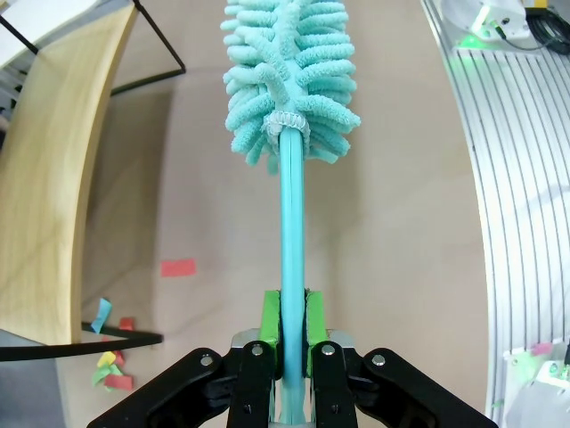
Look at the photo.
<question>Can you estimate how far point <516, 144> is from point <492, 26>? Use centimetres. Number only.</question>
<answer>26.9</answer>
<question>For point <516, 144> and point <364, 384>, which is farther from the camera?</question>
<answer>point <516, 144></answer>
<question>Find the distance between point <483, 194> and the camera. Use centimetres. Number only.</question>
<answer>48.0</answer>
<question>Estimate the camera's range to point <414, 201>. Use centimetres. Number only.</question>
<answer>35.8</answer>
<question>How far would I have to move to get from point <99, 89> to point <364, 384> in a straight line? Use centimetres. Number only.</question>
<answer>34.7</answer>
